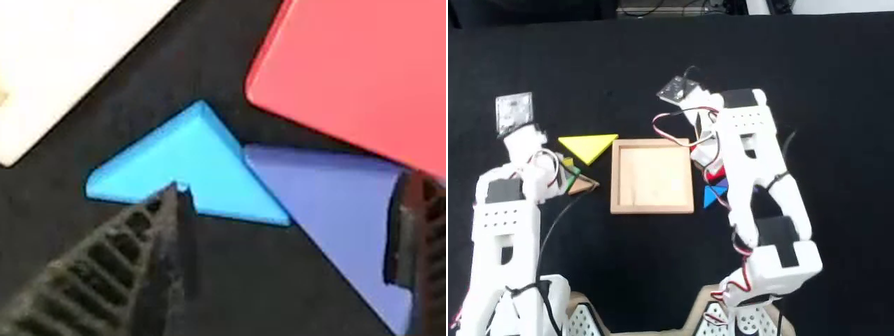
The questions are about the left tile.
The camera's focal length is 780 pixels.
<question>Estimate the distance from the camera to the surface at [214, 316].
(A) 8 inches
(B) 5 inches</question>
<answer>(A)</answer>
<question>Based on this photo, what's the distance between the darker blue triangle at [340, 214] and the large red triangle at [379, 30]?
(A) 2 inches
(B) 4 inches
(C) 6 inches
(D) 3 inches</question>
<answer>(A)</answer>
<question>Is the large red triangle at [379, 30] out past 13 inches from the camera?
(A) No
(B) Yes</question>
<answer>(A)</answer>
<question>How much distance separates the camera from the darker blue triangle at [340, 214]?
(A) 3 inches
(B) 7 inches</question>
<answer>(B)</answer>
